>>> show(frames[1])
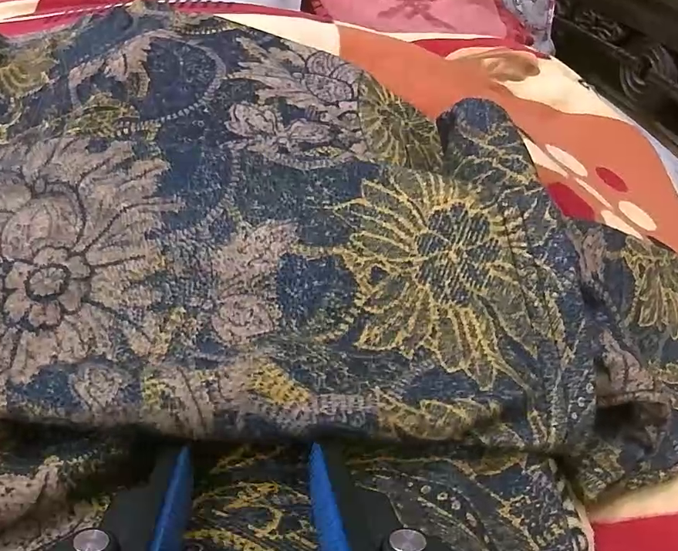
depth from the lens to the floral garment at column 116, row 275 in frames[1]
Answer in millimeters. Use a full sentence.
Relative to the camera, the floral garment at column 116, row 275 in frames[1] sits at a depth of 135 mm.

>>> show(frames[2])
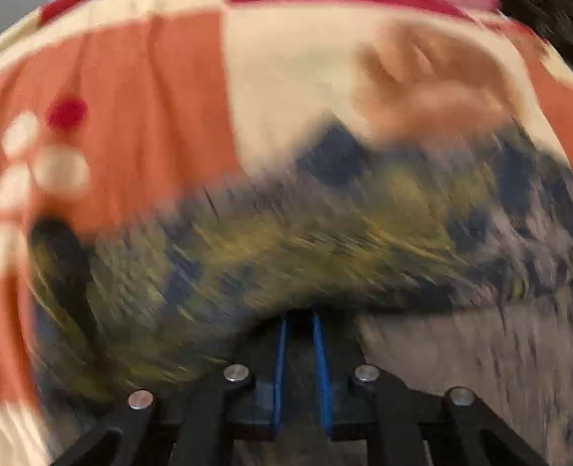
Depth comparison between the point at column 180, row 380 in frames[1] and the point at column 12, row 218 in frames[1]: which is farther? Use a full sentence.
Between the point at column 180, row 380 in frames[1] and the point at column 12, row 218 in frames[1], the object deeper in the scene is the point at column 12, row 218 in frames[1].

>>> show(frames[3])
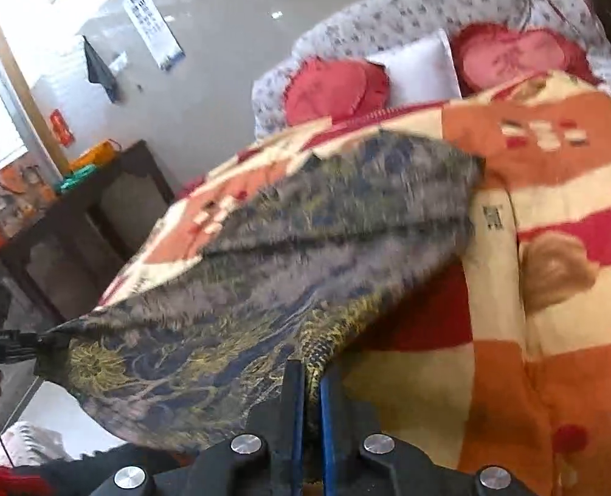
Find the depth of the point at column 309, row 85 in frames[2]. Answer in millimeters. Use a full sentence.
Looking through the camera, the point at column 309, row 85 in frames[2] is about 168 mm away.

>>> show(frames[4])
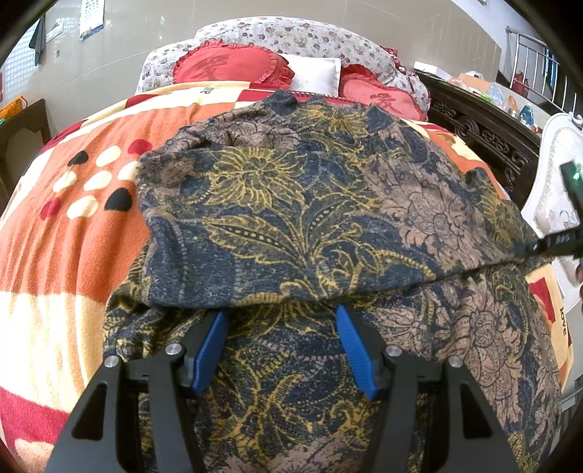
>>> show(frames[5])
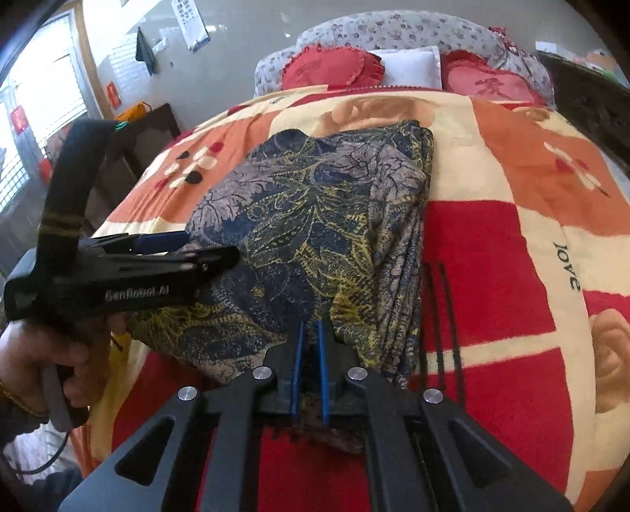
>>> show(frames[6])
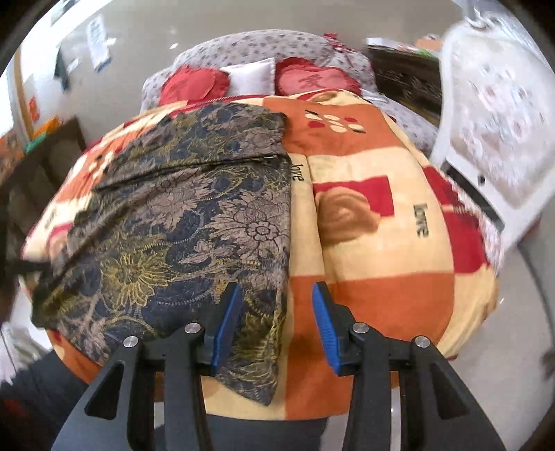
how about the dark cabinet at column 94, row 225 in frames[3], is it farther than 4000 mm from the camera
Nope.

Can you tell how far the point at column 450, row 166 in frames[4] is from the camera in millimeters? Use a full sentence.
The point at column 450, row 166 in frames[4] sits 235 mm from the camera.

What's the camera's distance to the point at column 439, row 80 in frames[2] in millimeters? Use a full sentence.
From the look of it, the point at column 439, row 80 in frames[2] is 173 mm from the camera.

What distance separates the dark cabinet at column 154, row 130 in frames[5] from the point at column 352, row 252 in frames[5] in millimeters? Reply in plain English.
Straight-line distance, the dark cabinet at column 154, row 130 in frames[5] to the point at column 352, row 252 in frames[5]: 2058 mm.

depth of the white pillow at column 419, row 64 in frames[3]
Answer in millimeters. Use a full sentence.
The distance between the lens and the white pillow at column 419, row 64 in frames[3] is 1004 mm.

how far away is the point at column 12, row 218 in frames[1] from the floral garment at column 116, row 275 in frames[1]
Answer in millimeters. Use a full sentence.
The direct distance between the floral garment at column 116, row 275 in frames[1] and the point at column 12, row 218 in frames[1] works out to 56 mm.

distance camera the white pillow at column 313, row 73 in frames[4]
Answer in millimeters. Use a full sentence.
The white pillow at column 313, row 73 in frames[4] is at a depth of 588 mm.

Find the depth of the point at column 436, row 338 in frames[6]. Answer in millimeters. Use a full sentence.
Seen from the camera, the point at column 436, row 338 in frames[6] lies at a depth of 182 mm.

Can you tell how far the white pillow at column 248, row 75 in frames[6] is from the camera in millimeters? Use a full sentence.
The distance between the camera and the white pillow at column 248, row 75 in frames[6] comes out to 793 mm.

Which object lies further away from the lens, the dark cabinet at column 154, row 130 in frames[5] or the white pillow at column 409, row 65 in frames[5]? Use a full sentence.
Looking at the dark cabinet at column 154, row 130 in frames[5] and the white pillow at column 409, row 65 in frames[5], the one further back is the dark cabinet.

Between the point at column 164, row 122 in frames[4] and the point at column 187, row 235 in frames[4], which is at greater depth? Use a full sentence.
Ranking the point at column 164, row 122 in frames[4] and the point at column 187, row 235 in frames[4] by depth, the farther comes out as the point at column 164, row 122 in frames[4].

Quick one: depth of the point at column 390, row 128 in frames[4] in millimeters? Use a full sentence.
The point at column 390, row 128 in frames[4] appears at a camera distance of 221 mm.

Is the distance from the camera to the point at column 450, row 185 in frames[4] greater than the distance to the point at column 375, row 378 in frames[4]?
Yep.

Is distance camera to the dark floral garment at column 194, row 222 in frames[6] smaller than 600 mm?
Yep.

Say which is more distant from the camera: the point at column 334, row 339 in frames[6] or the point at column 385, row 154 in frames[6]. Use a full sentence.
Between the point at column 334, row 339 in frames[6] and the point at column 385, row 154 in frames[6], the object deeper in the scene is the point at column 385, row 154 in frames[6].

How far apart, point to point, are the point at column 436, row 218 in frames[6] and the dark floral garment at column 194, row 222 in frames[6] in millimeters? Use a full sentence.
The dark floral garment at column 194, row 222 in frames[6] lies at a distance from the point at column 436, row 218 in frames[6] of about 328 mm.

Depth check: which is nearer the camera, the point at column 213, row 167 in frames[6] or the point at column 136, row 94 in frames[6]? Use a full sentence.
In the comparison between the point at column 213, row 167 in frames[6] and the point at column 136, row 94 in frames[6], the closer to the camera is the point at column 213, row 167 in frames[6].

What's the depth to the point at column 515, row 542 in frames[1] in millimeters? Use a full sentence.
In camera coordinates, the point at column 515, row 542 in frames[1] has a depth of 108 mm.

